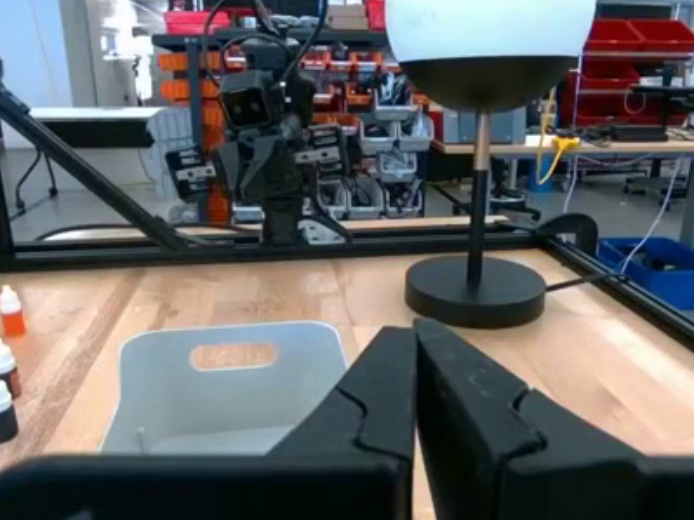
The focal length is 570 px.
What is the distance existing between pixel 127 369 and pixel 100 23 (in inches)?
201.41

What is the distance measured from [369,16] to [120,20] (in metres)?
3.254

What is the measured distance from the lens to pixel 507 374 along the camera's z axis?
3.14 inches

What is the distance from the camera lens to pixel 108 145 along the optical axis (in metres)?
4.258

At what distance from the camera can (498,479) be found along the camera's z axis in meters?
0.061

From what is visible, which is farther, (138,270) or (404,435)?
(138,270)

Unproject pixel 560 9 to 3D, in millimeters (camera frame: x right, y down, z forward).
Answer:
(183, -215, 470)

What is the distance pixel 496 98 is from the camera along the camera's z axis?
517mm

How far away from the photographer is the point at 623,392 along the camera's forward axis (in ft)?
1.465

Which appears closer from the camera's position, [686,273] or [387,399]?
[387,399]

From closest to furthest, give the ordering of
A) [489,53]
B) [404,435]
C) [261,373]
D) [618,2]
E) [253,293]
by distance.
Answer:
[404,435] < [261,373] < [489,53] < [253,293] < [618,2]

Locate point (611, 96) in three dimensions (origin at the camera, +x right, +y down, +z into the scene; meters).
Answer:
(1.918, -1.187, 3.992)

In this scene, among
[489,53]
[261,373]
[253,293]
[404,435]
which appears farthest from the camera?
[253,293]

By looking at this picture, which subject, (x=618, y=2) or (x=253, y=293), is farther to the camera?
(x=618, y=2)

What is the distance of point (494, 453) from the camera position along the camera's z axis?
0.061m

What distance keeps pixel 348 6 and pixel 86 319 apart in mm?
1908

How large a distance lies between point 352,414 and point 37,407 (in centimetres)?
44.3

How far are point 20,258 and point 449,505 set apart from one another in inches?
29.78

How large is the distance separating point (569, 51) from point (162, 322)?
1.521 ft

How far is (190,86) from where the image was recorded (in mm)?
2426

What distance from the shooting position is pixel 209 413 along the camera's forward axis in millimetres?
395

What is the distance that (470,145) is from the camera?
230.7 cm

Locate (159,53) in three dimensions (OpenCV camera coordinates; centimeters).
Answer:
(-84.3, -93.1, 250.8)
